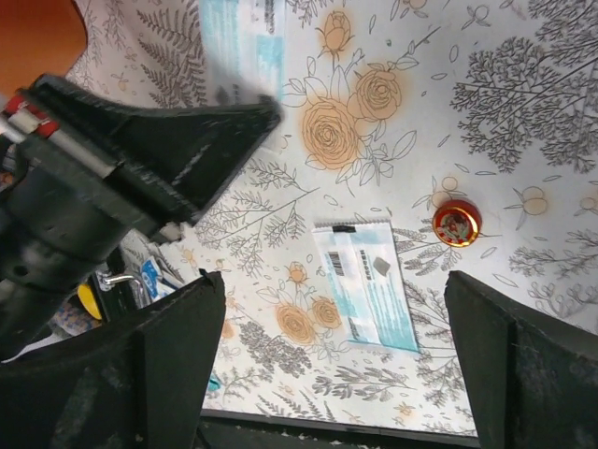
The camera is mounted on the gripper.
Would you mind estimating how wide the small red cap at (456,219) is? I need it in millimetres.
25 millimetres.
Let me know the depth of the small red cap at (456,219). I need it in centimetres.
22 centimetres.
